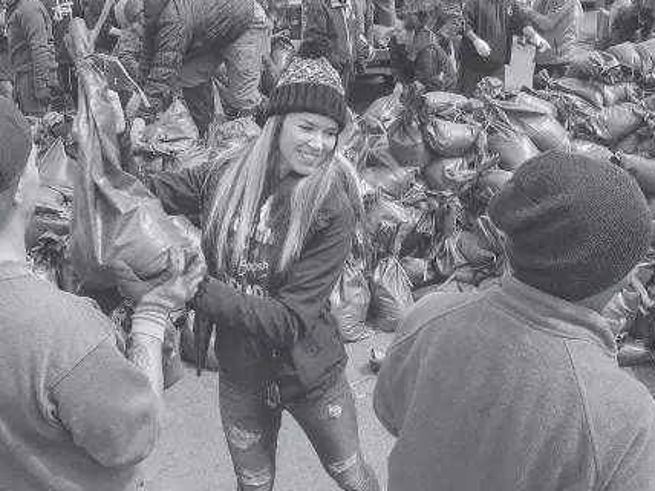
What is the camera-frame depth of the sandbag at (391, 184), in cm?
455.1
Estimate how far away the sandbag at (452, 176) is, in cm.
456.2
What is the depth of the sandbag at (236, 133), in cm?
463.7
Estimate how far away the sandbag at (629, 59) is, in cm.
547.7
